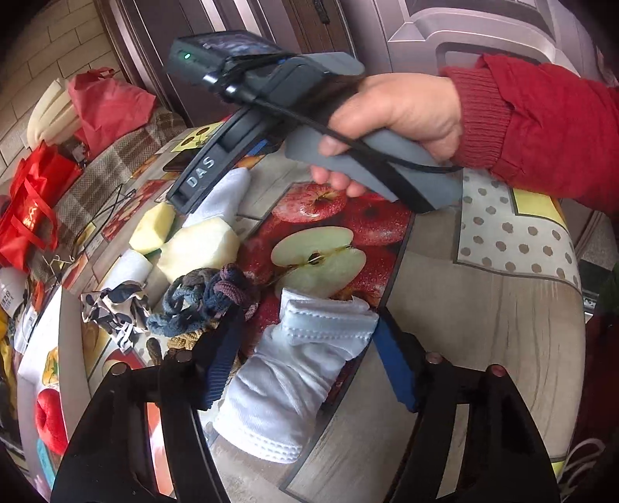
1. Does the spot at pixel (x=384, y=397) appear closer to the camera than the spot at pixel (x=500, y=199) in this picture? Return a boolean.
True
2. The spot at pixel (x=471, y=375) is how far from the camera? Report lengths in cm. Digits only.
6.6
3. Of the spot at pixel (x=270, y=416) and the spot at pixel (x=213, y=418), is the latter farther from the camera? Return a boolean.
True
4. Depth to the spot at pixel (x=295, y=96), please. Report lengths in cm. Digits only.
9.8
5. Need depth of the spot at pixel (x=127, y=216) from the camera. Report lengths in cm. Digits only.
34.0
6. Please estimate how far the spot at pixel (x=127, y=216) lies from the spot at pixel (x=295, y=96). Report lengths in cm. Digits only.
40.2
